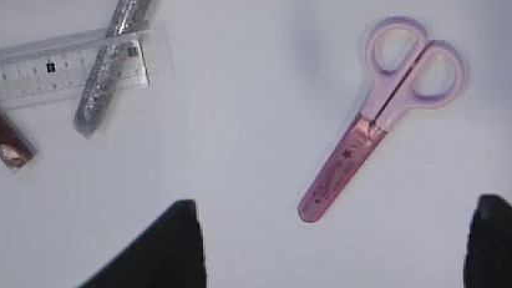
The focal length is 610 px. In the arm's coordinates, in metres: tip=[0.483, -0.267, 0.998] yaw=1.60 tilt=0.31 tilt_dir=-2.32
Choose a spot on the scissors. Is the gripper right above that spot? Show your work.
Scissors: pixel (394, 94)
Spot straight below the gripper: (410, 54)
Gap right in the image: about -0.008 m
Gap up in the image: about -0.020 m
Image right, in the arm's axes = (cos(yaw), sin(yaw)) = (cos(1.60), sin(1.60)) = (-0.029, 1.000)
Image up, in the arm's axes = (-sin(yaw), cos(yaw)) = (-1.000, -0.029)
Move = gap right * image right + gap up * image up = -0.008 * (-0.029, 1.000) + (-0.020) * (-1.000, -0.029) = (0.020, -0.007) m
New position = tip + move = (0.483, -0.267) + (0.020, -0.007) = (0.503, -0.274) m
Length of the move = sqrt(0.020^2 + (-0.007)^2) = 0.021 m
Lined up (within 0.02 m)? 0.021 >= 0.02, so no
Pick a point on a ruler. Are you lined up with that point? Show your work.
Ruler: pixel (42, 71)
Spot straight below the gripper: (410, 54)
Gap right in the image: about -0.203 m
Gap up in the image: about -0.013 m
Image right, in the arm's axes = (cos(yaw), sin(yaw)) = (cos(1.60), sin(1.60)) = (-0.029, 1.000)
Image up, in the arm's axes = (-sin(yaw), cos(yaw)) = (-1.000, -0.029)
Move = gap right * image right + gap up * image up = -0.203 * (-0.029, 1.000) + (-0.013) * (-1.000, -0.029) = (0.019, -0.203) m
New position = tip + move = (0.483, -0.267) + (0.019, -0.203) = (0.502, -0.470) m
Length of the move = sqrt(0.019^2 + (-0.203)^2) = 0.204 m
Lined up (within 0.02 m)? 0.204 >= 0.02, so no
